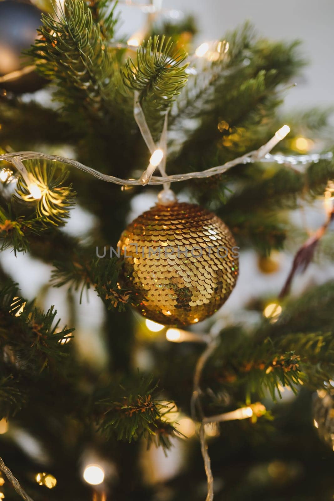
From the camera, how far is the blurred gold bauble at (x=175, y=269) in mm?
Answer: 241 mm
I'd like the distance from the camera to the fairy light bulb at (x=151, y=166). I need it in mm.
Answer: 226 mm
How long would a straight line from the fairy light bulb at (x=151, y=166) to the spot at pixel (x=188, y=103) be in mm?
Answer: 98 mm
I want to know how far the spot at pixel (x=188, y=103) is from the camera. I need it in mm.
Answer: 305 mm
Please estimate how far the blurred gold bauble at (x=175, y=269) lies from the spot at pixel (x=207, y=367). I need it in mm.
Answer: 113 mm
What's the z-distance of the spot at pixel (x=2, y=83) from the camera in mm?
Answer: 288 mm
